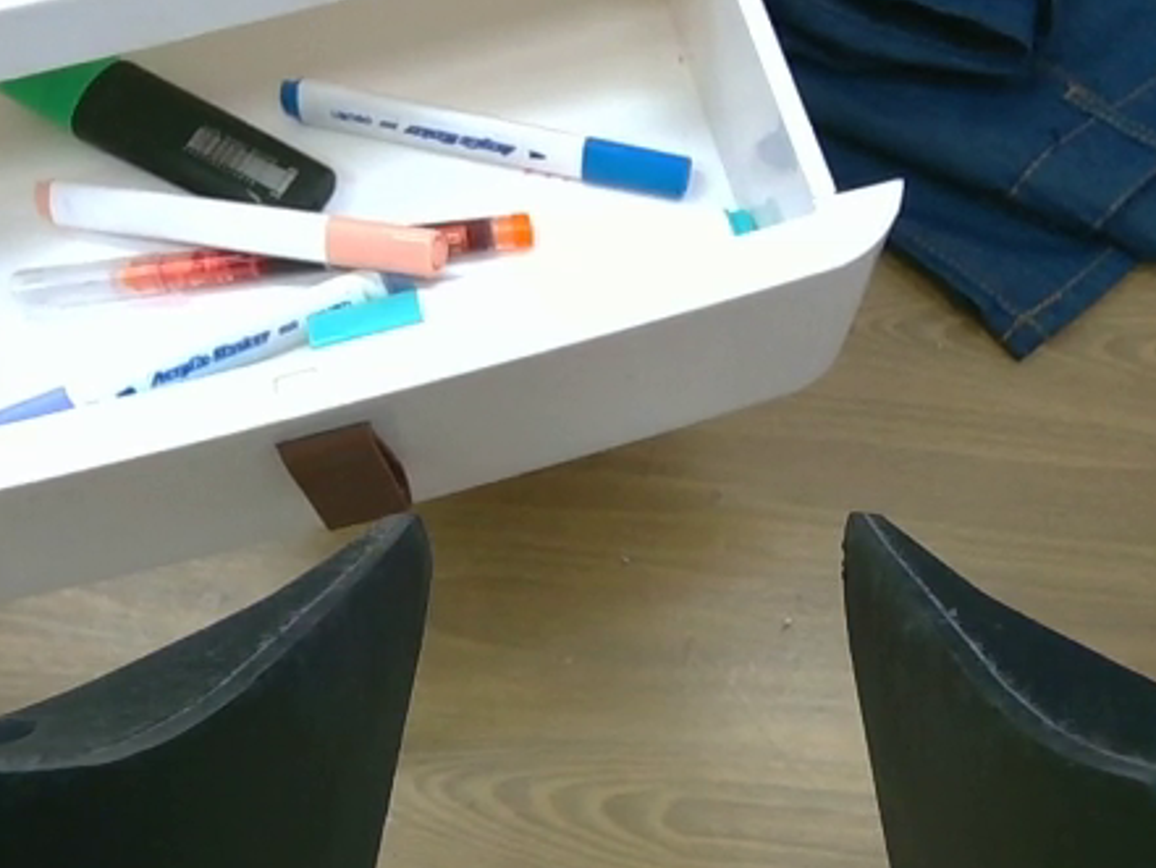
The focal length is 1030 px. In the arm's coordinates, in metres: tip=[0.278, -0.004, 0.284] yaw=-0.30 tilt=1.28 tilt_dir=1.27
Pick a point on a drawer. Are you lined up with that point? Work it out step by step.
Drawer: pixel (646, 321)
Where the gripper would land, going straight down: (667, 736)
Offset right in the image ≈ 0.001 m
Offset up in the image ≈ 0.061 m
Image right, in the arm's axes = (cos(yaw), sin(yaw)) = (cos(-0.30), sin(-0.30)) = (0.955, -0.296)
Image up, in the arm's axes = (-sin(yaw), cos(yaw)) = (0.296, 0.955)
Move = offset right × image right + offset up × image up = 0.001 × (0.955, -0.296) + 0.061 × (0.296, 0.955) = (0.019, 0.058) m
New position = tip + move = (0.278, -0.004) + (0.019, 0.058) = (0.297, 0.054) m
Length of the move = √(0.019² + 0.058²) = 0.061 m
Lined up (within 0.02 m)? 0.061 ≥ 0.02, so no
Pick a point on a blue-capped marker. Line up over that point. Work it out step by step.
Blue-capped marker: pixel (593, 161)
Where the gripper would land, going straight down: (667, 736)
Offset right in the image ≈ -0.016 m
Offset up in the image ≈ 0.139 m
Image right, in the arm's axes = (cos(yaw), sin(yaw)) = (cos(-0.30), sin(-0.30)) = (0.955, -0.296)
Image up, in the arm's axes = (-sin(yaw), cos(yaw)) = (0.296, 0.955)
Move = offset right × image right + offset up × image up = -0.016 × (0.955, -0.296) + 0.139 × (0.296, 0.955) = (0.026, 0.137) m
New position = tip + move = (0.278, -0.004) + (0.026, 0.137) = (0.304, 0.133) m
Length of the move = √(0.026² + 0.137²) = 0.139 m
Lined up before the move (within 0.02 m)? 0.139 ≥ 0.02, so no
